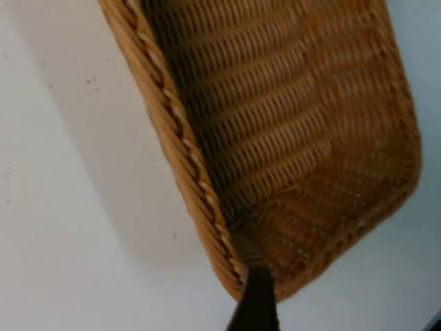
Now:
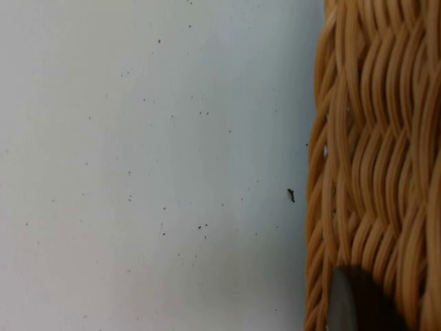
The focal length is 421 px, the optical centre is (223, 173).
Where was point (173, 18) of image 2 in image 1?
out of view
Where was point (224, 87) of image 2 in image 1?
out of view
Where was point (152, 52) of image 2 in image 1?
out of view
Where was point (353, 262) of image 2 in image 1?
moved
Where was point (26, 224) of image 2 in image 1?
out of view
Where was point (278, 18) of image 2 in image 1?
out of view
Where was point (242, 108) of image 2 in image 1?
out of view
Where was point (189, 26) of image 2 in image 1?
out of view
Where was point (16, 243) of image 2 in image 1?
out of view
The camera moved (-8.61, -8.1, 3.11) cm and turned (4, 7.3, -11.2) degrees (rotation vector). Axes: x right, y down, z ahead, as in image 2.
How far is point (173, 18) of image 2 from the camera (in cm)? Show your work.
In image 1: out of view, so can't triangulate
Estimated depth ≈ 18.7 cm
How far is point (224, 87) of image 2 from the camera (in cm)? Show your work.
In image 1: out of view, so can't triangulate
Estimated depth ≈ 20.4 cm
